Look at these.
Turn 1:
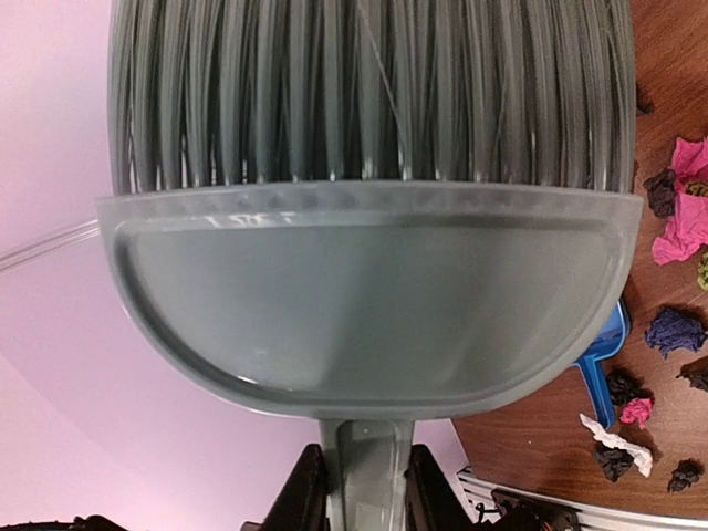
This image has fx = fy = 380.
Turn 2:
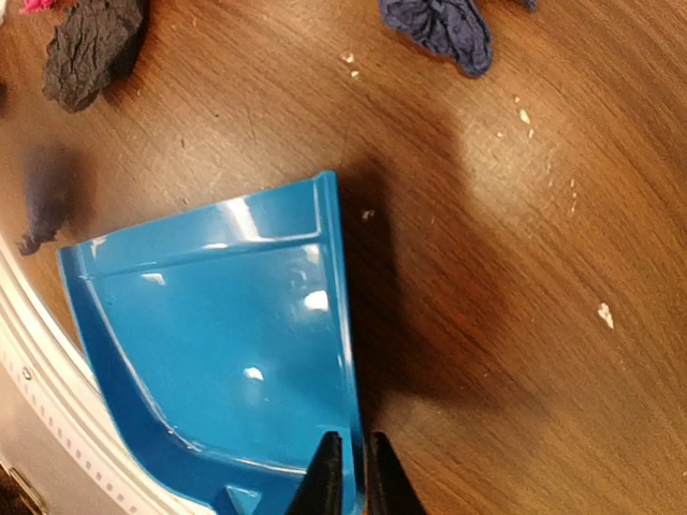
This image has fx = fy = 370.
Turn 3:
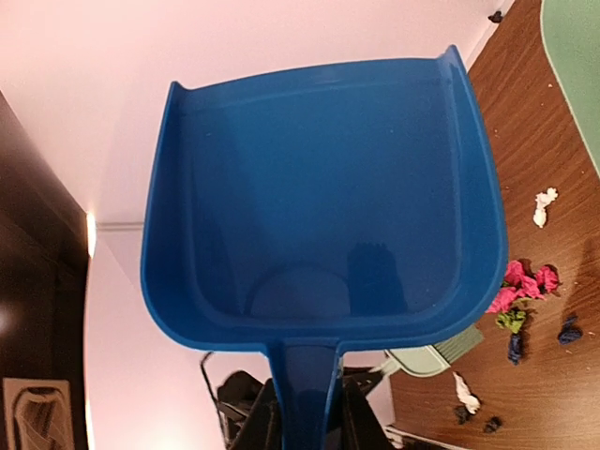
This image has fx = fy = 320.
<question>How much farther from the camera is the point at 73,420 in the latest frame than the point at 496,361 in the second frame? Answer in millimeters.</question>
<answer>2123 millimeters</answer>
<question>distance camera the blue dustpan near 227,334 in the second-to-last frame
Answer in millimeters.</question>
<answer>approximately 111 millimeters</answer>
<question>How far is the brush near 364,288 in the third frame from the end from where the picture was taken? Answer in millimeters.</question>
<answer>approximately 70 millimeters</answer>
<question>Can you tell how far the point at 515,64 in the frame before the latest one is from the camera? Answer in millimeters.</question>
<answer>approximately 78 millimeters</answer>
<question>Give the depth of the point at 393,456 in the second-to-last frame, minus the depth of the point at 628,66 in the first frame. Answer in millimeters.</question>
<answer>23 millimeters</answer>
